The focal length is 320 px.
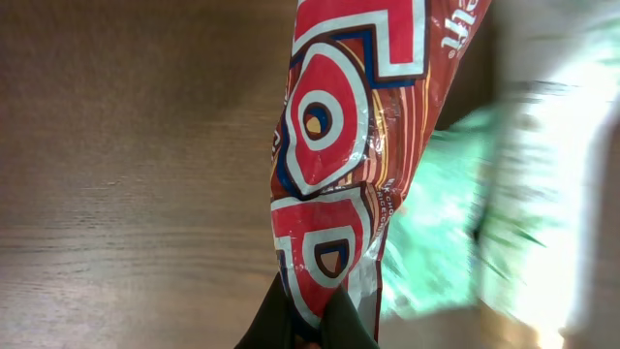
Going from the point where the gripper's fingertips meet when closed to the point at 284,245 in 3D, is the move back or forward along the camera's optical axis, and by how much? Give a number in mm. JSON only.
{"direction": "back", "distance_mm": 24}

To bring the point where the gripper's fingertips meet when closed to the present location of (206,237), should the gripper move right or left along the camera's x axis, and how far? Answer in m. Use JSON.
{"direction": "left", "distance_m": 0.068}

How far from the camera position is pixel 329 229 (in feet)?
0.233

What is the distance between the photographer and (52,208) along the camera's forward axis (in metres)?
0.206

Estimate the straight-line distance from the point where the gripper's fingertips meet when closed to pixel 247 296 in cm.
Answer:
13.9

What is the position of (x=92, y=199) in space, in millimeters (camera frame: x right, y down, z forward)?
(-143, 16, 204)

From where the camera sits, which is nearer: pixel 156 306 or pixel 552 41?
pixel 552 41

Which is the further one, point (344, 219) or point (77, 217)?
point (77, 217)

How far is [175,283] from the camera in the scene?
0.216 meters

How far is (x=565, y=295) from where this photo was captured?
0.163 m

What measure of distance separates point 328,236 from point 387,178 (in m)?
0.019

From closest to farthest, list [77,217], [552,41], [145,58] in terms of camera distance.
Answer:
[552,41]
[145,58]
[77,217]

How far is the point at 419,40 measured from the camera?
0.068m

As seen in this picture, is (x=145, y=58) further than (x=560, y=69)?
Yes

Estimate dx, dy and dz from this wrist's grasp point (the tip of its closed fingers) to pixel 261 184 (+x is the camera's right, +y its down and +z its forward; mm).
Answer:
(-31, -28, 104)

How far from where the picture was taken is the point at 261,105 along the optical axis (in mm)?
189

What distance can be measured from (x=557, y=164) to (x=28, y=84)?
0.976 ft

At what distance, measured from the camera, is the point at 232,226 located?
20.6cm

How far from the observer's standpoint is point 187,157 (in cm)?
19.7

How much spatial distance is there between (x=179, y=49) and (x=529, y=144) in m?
0.194

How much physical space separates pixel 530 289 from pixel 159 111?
0.754ft

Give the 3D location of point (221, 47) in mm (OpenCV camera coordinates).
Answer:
(-52, -74, 182)

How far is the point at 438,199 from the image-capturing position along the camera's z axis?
162 millimetres

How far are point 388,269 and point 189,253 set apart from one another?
0.431 feet

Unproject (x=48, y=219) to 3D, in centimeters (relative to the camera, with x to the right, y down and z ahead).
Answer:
(-17.5, 2.9, 20.8)

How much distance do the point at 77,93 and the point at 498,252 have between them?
0.258 metres

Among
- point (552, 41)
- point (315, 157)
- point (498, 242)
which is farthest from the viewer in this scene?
point (498, 242)
